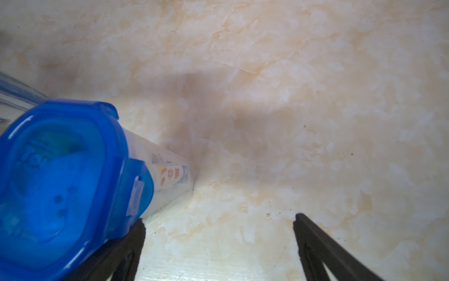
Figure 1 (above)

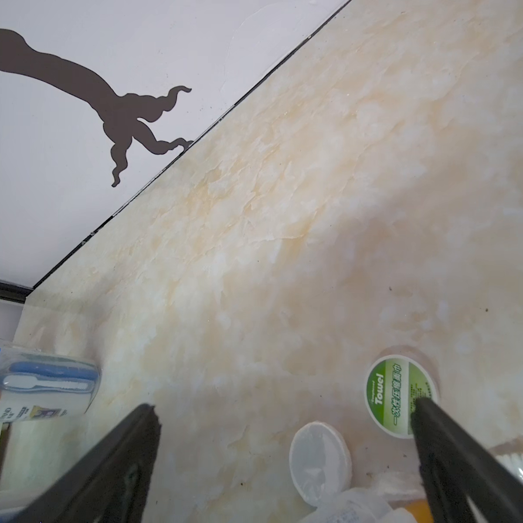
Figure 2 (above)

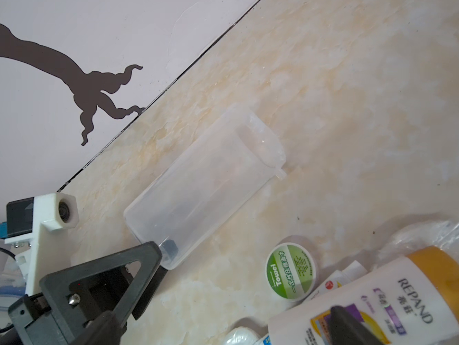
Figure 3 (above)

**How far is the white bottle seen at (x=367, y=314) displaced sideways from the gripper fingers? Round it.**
Right 9 centimetres.

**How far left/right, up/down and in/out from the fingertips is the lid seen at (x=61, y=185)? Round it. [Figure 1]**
Left 8 centimetres, then up 3 centimetres, then forward 0 centimetres.

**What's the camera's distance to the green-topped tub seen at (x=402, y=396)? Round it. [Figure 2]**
20 centimetres.

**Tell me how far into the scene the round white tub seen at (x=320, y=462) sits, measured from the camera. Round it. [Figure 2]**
21 centimetres.

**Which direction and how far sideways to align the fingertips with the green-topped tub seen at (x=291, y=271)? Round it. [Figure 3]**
Right 6 centimetres.

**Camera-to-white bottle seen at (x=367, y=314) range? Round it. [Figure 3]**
15 centimetres.

